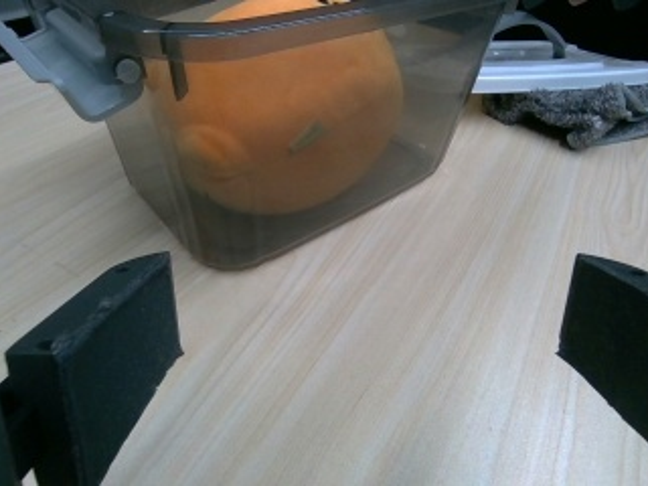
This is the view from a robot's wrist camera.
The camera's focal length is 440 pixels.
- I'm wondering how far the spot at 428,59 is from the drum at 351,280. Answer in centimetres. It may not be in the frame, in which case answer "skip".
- skip
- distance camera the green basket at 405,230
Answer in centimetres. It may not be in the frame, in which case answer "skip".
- skip
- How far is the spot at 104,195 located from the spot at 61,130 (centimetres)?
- 10 centimeters.
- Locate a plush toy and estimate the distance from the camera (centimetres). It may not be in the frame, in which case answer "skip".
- 294,112, 19 centimeters
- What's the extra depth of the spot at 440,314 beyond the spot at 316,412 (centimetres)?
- 4 centimeters.
